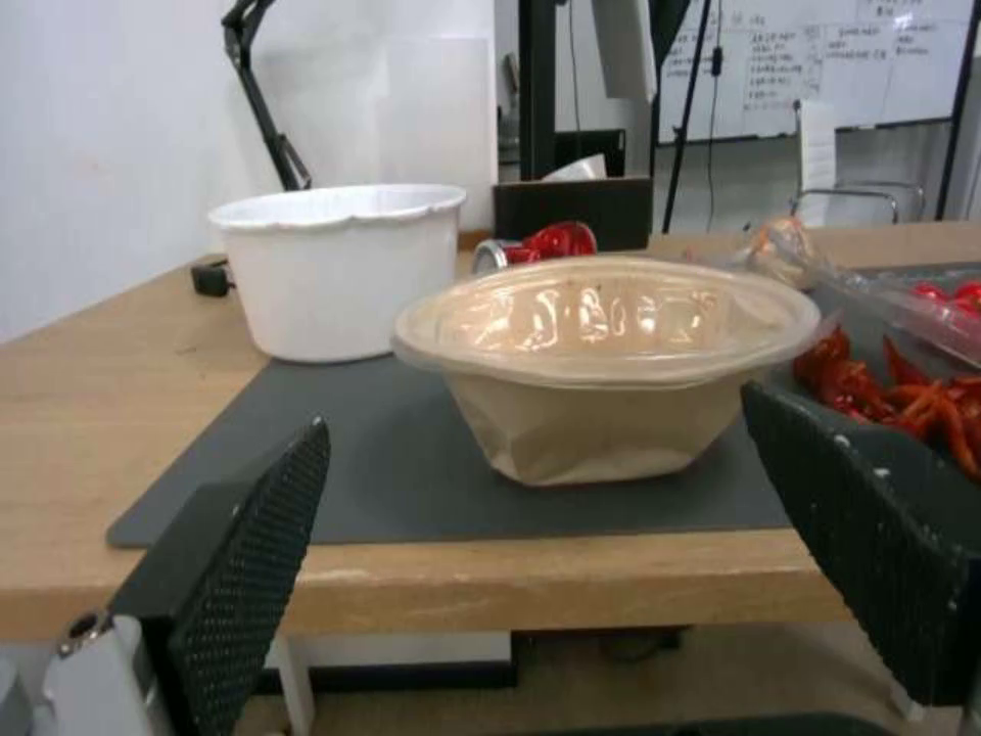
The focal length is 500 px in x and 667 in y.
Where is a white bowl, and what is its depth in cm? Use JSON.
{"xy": [328, 262], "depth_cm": 37.4}
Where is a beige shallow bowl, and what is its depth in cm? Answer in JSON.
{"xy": [598, 366], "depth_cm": 19.5}
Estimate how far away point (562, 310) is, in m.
0.312
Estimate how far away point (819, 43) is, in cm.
236.3
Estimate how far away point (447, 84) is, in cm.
72.6
